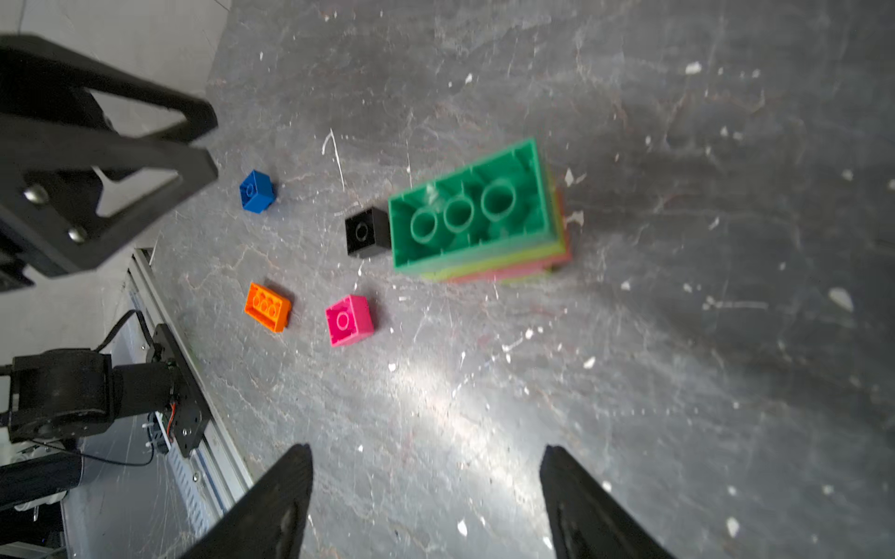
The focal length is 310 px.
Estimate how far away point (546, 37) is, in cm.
21.1
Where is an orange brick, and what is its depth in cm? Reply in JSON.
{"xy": [266, 307], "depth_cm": 33.0}
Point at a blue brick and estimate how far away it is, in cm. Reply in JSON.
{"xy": [257, 191], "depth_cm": 34.2}
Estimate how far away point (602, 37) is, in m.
0.19
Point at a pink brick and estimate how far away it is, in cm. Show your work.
Position in the image: (349, 319)
Opposite edges: (327, 325), (370, 315)
Apparent size = sqrt((370 - 327)^2 + (325 - 315)^2) = 44 px
Actual size: about 3.8 cm
Distance from the camera = focal length * actual size / apparent size = 310 * 3.8 / 44 = 26.8 cm
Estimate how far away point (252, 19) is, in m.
0.43
